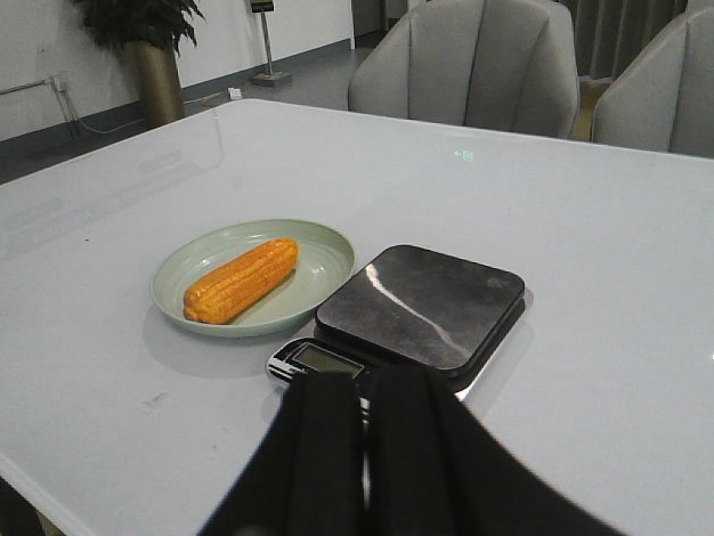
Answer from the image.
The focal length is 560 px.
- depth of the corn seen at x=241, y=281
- 19.9 in
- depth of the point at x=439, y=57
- 48.0 in
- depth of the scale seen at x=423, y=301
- 18.1 in
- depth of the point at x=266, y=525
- 2.7 in
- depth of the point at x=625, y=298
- 20.1 in
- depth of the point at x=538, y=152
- 32.7 in
